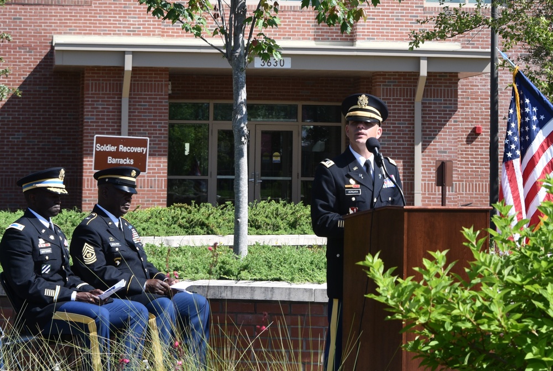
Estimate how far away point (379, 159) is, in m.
6.420
